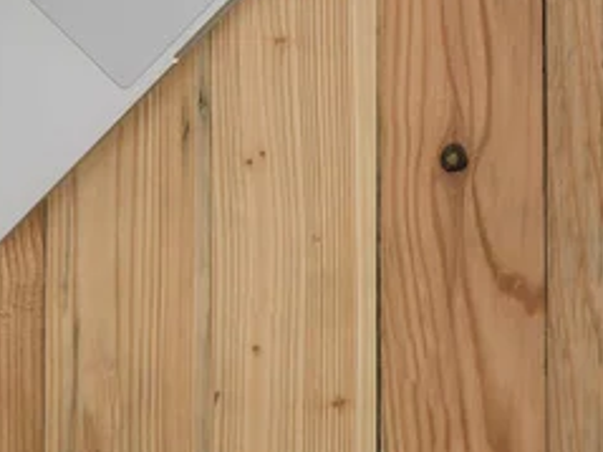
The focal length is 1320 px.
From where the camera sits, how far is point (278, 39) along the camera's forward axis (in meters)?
0.89

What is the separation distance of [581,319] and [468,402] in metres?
0.09

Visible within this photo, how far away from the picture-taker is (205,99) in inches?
34.9

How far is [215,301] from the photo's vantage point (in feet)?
2.91

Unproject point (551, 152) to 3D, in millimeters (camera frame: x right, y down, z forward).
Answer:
(168, -49, 885)

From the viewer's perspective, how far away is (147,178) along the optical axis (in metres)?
0.89

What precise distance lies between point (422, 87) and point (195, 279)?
0.66 ft

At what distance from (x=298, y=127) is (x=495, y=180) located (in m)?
0.14

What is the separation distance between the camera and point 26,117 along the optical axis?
33.1 inches

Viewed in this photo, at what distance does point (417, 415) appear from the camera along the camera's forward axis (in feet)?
2.91

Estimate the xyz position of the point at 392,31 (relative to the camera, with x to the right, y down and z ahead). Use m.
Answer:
(0.06, -0.13, 0.89)

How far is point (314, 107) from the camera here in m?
0.89

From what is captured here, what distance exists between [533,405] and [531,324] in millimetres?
54

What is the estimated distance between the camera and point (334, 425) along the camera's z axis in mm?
885

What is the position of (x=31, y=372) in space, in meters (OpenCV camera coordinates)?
(-0.18, 0.10, 0.89)

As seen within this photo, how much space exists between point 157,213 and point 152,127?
0.06 metres

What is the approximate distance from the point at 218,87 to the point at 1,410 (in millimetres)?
261

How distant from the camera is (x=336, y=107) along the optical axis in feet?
2.91
